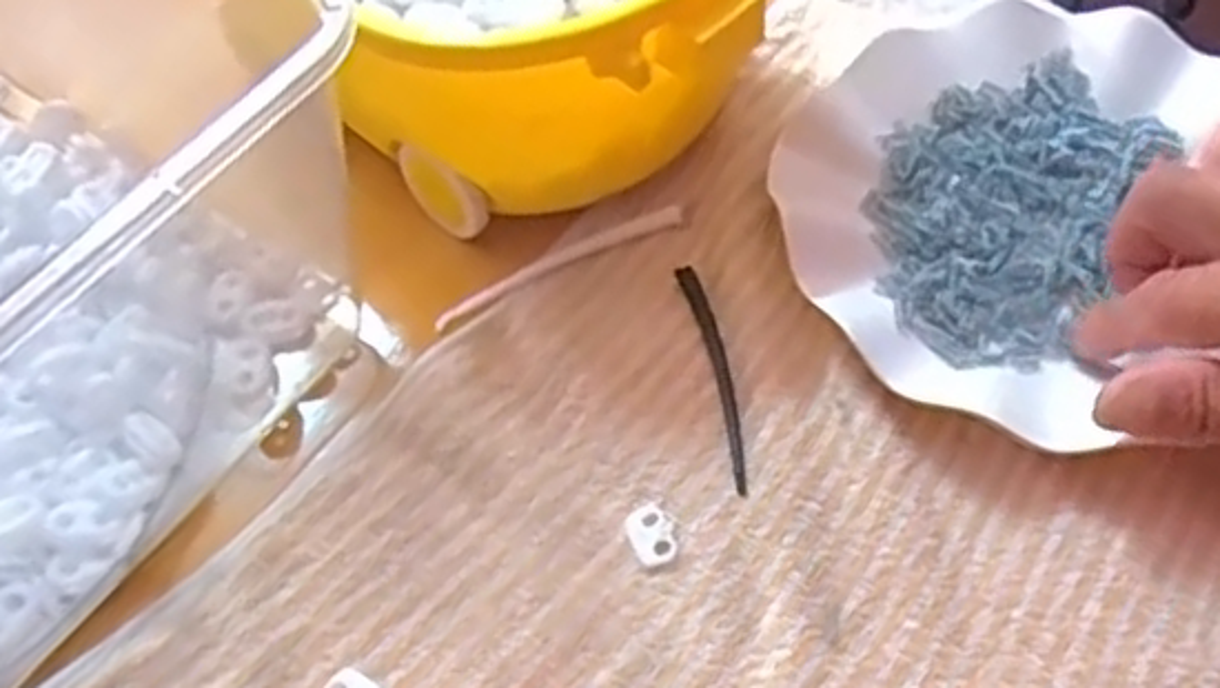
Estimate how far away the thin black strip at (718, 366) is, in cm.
40.7
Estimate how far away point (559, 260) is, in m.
0.43
